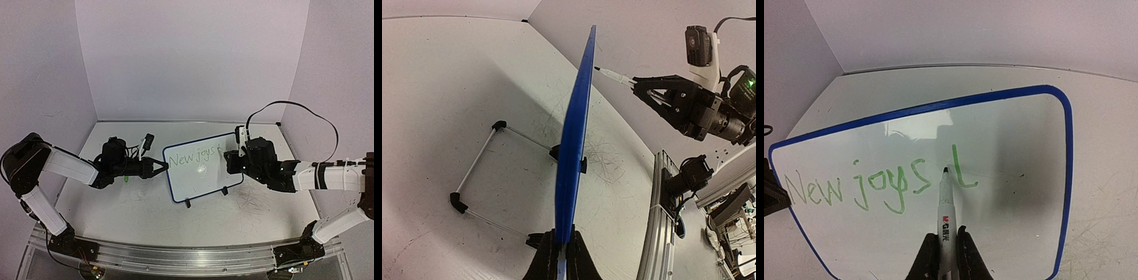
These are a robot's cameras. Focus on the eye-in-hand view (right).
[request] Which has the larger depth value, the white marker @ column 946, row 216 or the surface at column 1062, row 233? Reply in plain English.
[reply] The surface at column 1062, row 233, by depth.
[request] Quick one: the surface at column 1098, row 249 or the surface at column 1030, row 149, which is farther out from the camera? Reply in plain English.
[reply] I think the surface at column 1098, row 249.
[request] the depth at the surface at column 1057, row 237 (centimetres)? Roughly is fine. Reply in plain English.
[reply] Around 14 centimetres.
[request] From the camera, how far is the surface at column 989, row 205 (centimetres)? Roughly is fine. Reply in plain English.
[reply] I'd estimate 14 centimetres.
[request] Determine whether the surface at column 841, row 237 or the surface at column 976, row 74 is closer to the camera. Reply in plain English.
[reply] The surface at column 841, row 237.
